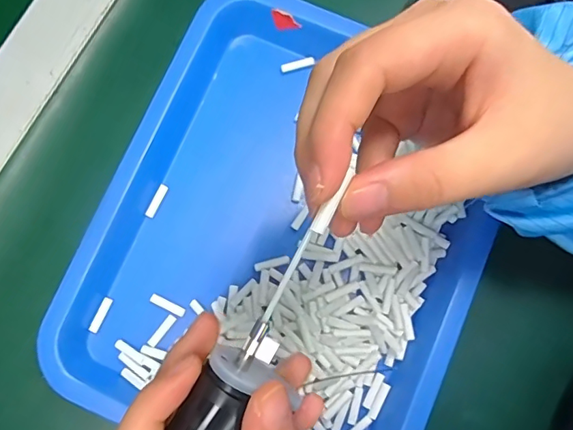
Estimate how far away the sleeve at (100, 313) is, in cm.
31.1
